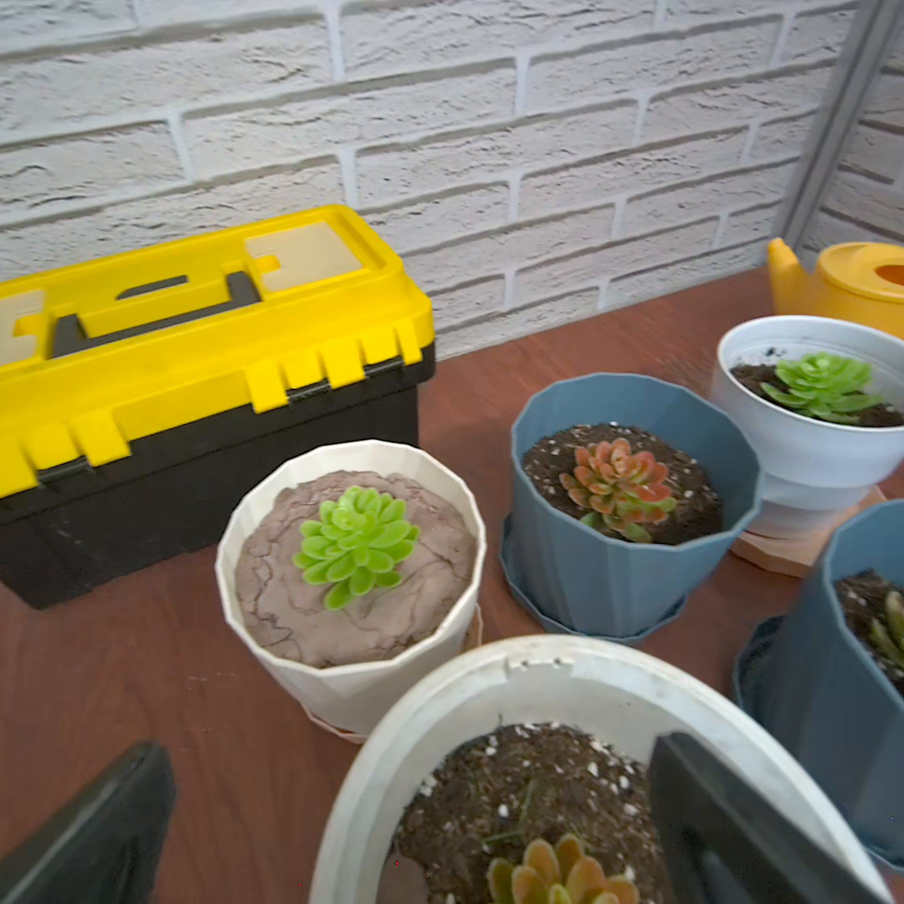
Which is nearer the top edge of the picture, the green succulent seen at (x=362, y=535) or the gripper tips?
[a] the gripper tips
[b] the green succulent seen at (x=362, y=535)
b
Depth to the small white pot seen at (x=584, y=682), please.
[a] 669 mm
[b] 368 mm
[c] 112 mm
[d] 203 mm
d
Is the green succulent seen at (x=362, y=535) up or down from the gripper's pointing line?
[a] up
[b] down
b
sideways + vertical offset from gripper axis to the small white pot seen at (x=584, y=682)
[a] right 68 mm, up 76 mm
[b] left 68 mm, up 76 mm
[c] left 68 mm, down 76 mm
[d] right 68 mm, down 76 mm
d
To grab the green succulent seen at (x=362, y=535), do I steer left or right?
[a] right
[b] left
b
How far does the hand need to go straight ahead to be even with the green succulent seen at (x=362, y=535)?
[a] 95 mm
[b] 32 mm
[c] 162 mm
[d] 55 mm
c
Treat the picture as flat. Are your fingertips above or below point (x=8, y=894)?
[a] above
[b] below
a
